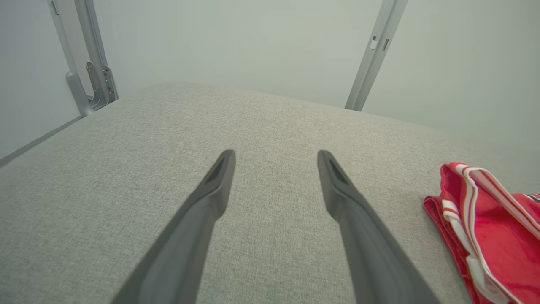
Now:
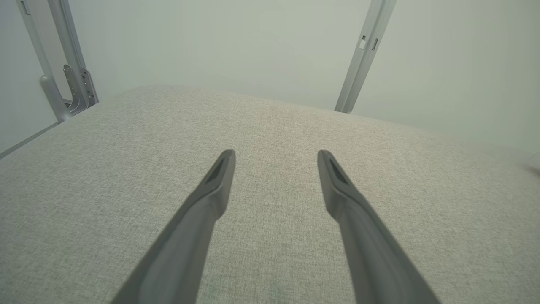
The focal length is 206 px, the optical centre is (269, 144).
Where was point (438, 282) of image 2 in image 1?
[438, 259]
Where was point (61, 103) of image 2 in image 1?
[84, 98]
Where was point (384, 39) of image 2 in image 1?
[395, 39]
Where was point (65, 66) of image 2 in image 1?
[88, 63]
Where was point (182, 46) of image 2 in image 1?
[198, 46]
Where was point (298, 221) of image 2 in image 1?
[309, 201]
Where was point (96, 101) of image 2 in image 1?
[116, 97]
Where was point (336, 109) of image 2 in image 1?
[346, 105]
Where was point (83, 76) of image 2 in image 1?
[105, 73]
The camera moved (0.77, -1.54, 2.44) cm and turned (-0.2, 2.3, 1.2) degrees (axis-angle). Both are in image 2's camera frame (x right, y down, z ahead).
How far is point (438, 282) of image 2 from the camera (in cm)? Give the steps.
Same point in image 1: (438, 259)
Lens distortion: too large to triangulate
Depth ≈ 17.4 cm
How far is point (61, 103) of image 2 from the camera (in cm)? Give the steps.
Same point in image 1: (84, 98)
Lens distortion: too large to triangulate
Depth ≈ 69.9 cm
